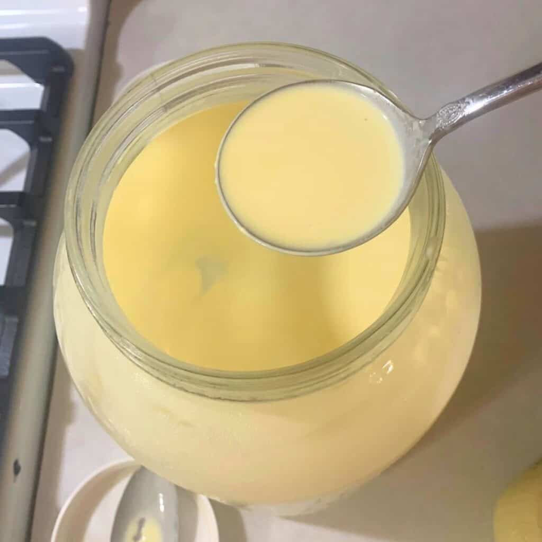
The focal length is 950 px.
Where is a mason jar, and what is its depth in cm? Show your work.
Position in the image: (285, 404)
Opposite edges: (106, 111), (376, 472)
Size in the image = √((376 - 106)² + (472 - 111)²) = 451 px
True size ≈ 12.7 cm
Depth = focal length · true size / size in the image = 950 · 12.7 / 451 = 26.8 cm
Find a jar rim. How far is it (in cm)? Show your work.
Position in the image: (222, 378)
Opposite edges: (97, 123), (362, 364)
Size in the image = √((362 - 97)² + (364 - 123)²) = 358 px
True size ≈ 9.6 cm
Depth = focal length · true size / size in the image = 950 · 9.6 / 358 = 25.5 cm
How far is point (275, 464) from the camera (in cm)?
26.1
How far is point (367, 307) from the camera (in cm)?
30.6
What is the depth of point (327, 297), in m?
0.319
